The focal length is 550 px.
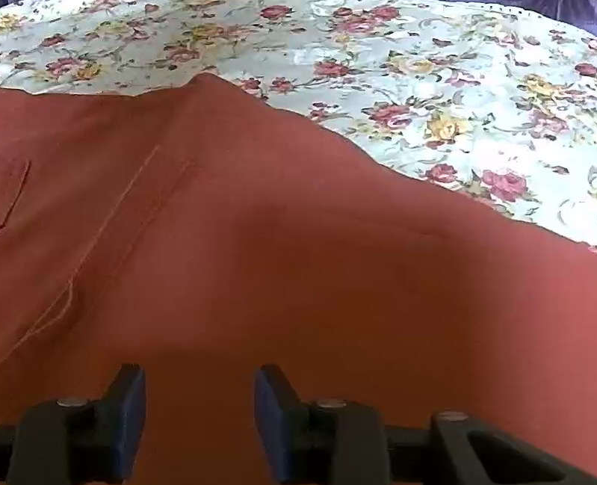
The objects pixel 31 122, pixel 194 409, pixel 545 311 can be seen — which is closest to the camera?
pixel 194 409

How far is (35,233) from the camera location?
0.23 metres

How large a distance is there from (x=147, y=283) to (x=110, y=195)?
0.06 m

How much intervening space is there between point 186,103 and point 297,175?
8.2 centimetres

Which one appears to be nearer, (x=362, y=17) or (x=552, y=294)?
(x=552, y=294)

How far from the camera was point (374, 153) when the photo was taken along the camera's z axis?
289 mm

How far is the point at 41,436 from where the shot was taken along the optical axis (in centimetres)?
7.4

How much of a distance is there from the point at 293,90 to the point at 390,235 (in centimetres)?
14.7

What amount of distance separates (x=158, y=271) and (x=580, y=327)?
0.17 metres

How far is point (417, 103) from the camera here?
0.32 metres

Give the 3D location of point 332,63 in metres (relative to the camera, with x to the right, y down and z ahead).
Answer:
(0.025, -0.120, 0.363)

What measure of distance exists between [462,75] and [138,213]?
231mm

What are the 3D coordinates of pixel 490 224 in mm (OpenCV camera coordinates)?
(85, -8, 236)

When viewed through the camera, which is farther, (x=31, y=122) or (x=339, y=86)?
(x=339, y=86)

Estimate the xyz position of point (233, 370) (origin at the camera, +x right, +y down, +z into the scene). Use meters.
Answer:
(-0.022, 0.044, 0.190)

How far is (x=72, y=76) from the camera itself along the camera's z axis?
371mm

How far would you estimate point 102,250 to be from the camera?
0.734ft

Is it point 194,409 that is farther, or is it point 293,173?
point 293,173

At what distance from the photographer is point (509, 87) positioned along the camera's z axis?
339 millimetres

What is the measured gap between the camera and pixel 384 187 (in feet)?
0.80

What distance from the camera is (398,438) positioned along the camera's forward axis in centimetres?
9.2

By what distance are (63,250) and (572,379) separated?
0.692 feet

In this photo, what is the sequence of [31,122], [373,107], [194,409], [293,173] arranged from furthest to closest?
[373,107] → [31,122] → [293,173] → [194,409]
